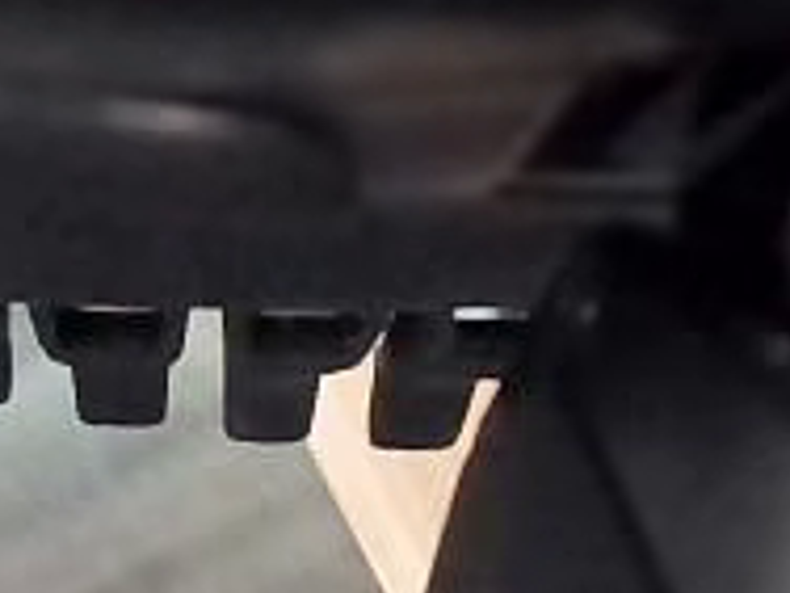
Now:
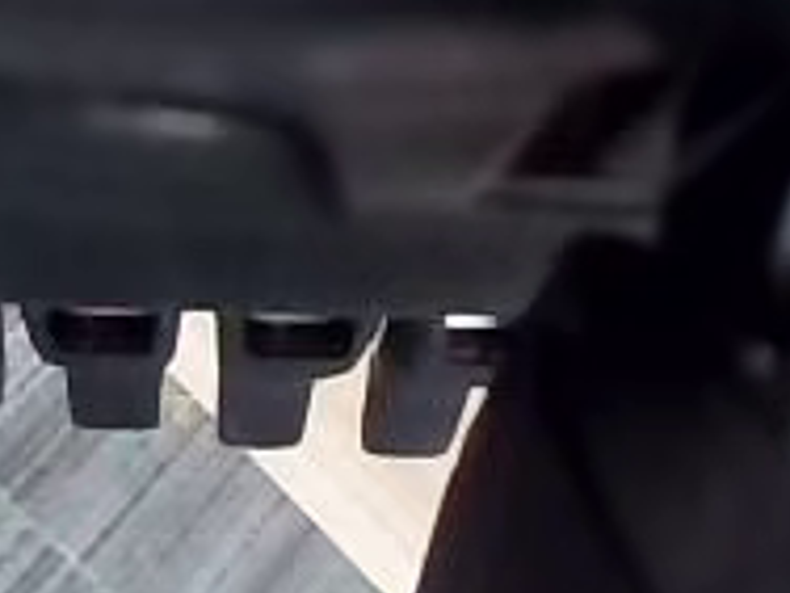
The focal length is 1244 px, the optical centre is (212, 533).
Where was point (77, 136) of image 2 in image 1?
on the gripper
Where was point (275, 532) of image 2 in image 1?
out of view
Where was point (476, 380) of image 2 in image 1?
on the gripper
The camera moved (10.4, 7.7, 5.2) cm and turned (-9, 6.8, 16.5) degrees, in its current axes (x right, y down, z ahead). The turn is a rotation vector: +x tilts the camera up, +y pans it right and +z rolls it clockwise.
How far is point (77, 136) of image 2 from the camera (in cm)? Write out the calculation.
Match in image 1: it moves with the camera, so can't triangulate
Estimated depth ~ 5.2 cm
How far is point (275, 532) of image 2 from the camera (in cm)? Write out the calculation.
Match in image 1: out of view, so can't triangulate
Estimated depth ~ 69.3 cm
